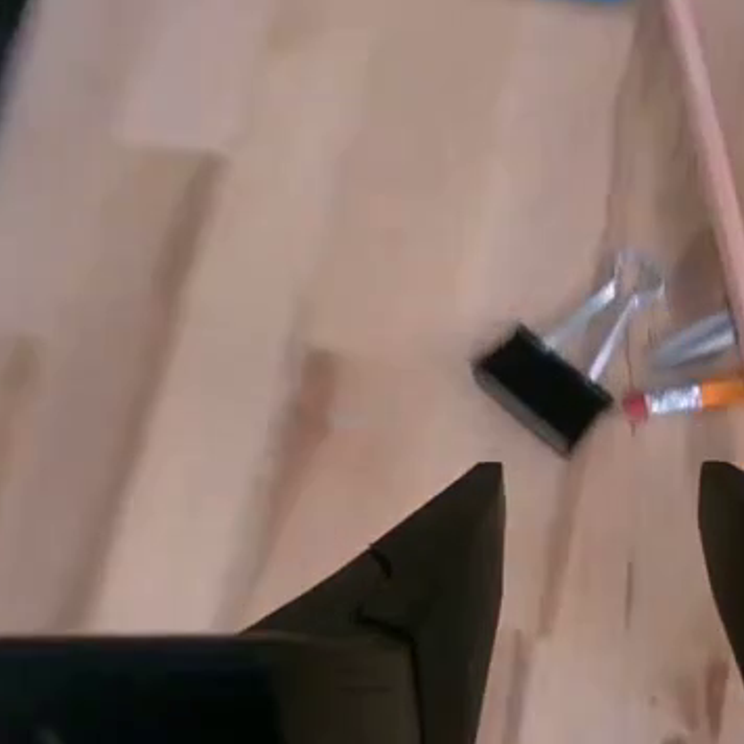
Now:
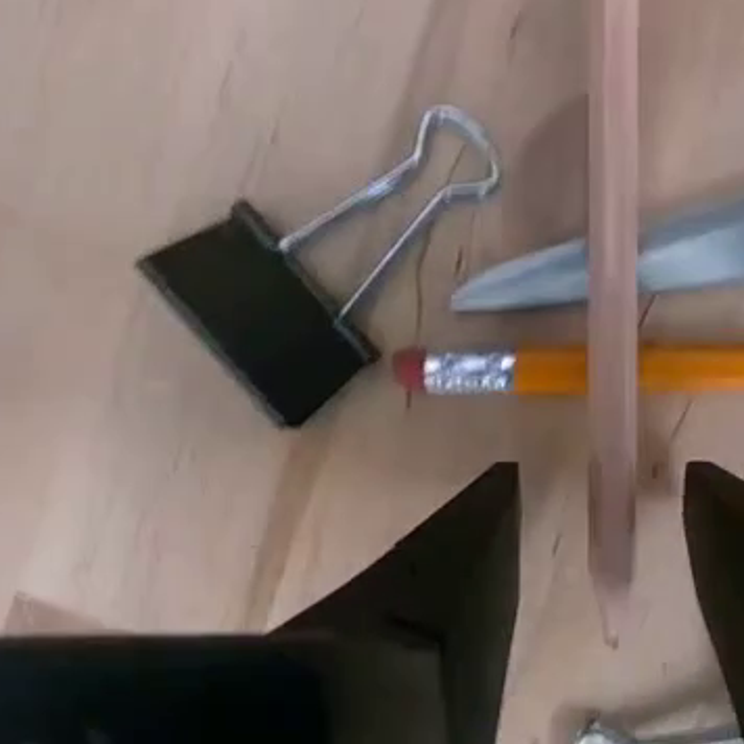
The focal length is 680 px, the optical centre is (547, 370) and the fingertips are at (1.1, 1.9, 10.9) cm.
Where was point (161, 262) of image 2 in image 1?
[484, 361]
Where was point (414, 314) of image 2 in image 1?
[627, 374]
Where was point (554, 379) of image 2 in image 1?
[725, 396]
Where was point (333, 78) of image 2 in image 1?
[558, 246]
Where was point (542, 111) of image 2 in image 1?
[682, 244]
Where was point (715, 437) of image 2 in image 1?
out of view
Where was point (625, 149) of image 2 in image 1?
[740, 253]
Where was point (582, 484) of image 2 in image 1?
out of view
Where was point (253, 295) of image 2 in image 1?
[538, 372]
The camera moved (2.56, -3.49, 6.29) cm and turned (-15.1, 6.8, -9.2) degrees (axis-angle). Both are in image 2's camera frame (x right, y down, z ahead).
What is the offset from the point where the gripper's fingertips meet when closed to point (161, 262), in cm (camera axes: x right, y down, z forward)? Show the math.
Same point in image 1: (484, 361)
Lens distortion: small
Corrected for the turn = (484, 361) rotated by (15.1, -6.8, 9.2) degrees = (414, 158)
Disparity in x = 414 - 161 = 253 px
Pixels from centre = 414 - 547 = -133 px
Depth = (focal length · move right - pixels from centre · move ahead) / disparity = (680 · 2.56 - (-133) · 6.29) / 253 = (1740.8 - (-836.57)) / 253 = 2577.37 / 253 = 10.2 cm
Right of the camera = (x - centre x) · depth / focal length = (161 - 547) · 10.2 / 680 = -5.8 cm
Down from the camera = (y - centre y) · depth / focal length = (262 - 370) · 10.2 / 680 = -1.6 cm
From the fingertips = (right, down, depth) - fingertips = (-5.8, -1.6, 10.2) - (1.1, 1.9, 10.9) = (-6.9, -3.5, -0.7) cm
Between the fingers? no
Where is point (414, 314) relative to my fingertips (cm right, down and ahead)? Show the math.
Same point in image 1: (627, 374)
Lens distortion: small
Corrected for the turn = (627, 374) rotated by (15.1, -6.8, 9.2) degrees = (560, 199)
Disparity in x = 560 - 414 = 146 px
Pixels from centre = 560 - 547 = 13 px
Depth = (focal length · move right - pixels from centre · move ahead) / disparity = (680 · 2.56 - 13 · 6.29) / 146 = (1740.8 - 81.77) / 146 = 1659.03 / 146 = 11.4 cm
Right of the camera = (x - centre x) · depth / focal length = (414 - 547) · 11.4 / 680 = -2.2 cm
Down from the camera = (y - centre y) · depth / focal length = (314 - 370) · 11.4 / 680 = -0.9 cm
From the fingertips = (right, down, depth) - fingertips = (-2.2, -0.9, 11.4) - (1.1, 1.9, 10.9) = (-3.3, -2.8, 0.5) cm
Between the fingers? no
